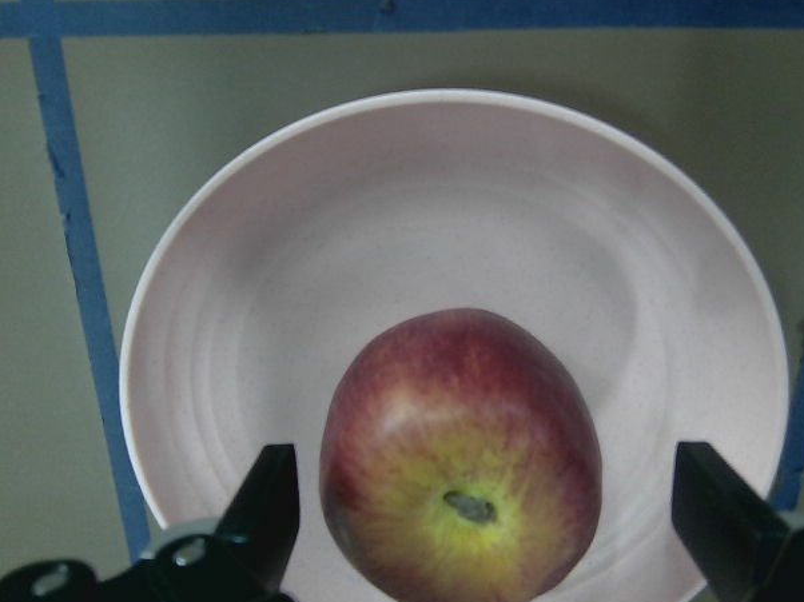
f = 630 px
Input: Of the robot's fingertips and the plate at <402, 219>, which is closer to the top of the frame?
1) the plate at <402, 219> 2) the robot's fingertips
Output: 1)
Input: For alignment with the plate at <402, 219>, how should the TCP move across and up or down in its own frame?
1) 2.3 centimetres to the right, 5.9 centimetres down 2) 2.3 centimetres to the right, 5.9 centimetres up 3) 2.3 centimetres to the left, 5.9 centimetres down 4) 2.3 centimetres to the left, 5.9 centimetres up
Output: 4)
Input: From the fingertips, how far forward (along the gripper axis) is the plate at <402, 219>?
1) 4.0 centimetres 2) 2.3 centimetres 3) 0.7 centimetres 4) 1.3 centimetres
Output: 1)
